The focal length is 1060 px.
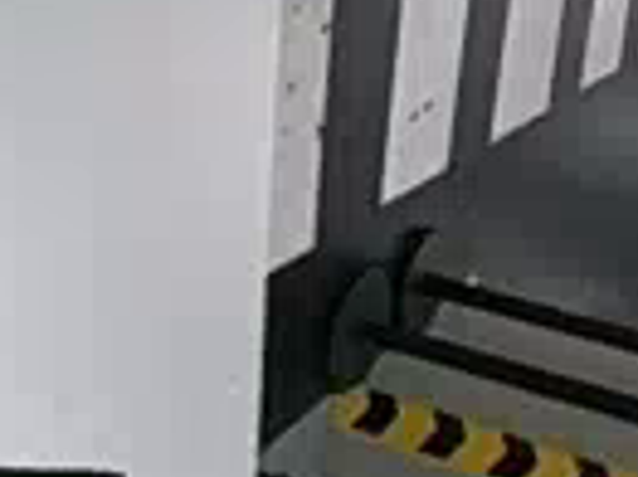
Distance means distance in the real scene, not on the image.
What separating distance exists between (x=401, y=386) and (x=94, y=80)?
236.9 centimetres

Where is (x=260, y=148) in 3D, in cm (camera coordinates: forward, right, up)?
(67.4, -3.3, 5.7)

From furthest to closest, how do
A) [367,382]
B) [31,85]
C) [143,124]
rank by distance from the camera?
1. [367,382]
2. [143,124]
3. [31,85]

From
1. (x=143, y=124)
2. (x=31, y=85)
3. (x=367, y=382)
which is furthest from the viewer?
(x=367, y=382)

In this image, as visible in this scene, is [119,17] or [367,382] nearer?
[119,17]

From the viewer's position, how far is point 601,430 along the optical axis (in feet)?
8.906

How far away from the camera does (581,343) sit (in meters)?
3.217

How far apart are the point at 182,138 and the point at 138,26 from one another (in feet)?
0.253

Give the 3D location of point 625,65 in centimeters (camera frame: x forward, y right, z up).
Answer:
(462.9, 139.6, 78.6)

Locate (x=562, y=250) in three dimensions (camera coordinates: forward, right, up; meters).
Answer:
(4.484, 1.060, -0.055)

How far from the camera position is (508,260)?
12.433 feet

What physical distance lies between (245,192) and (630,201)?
5.097m

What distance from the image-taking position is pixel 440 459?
2.619 meters

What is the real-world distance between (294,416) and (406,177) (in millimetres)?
683

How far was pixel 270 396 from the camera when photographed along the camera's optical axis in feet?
8.070

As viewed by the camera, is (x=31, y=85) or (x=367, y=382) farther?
(x=367, y=382)

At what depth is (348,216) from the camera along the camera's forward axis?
2.559 m

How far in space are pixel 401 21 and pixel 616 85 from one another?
230.9 cm

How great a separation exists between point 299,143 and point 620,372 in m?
1.413

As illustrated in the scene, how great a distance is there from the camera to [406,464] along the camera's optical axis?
2.743 m

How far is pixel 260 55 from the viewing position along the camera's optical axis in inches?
25.49

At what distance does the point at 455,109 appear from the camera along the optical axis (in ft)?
9.763
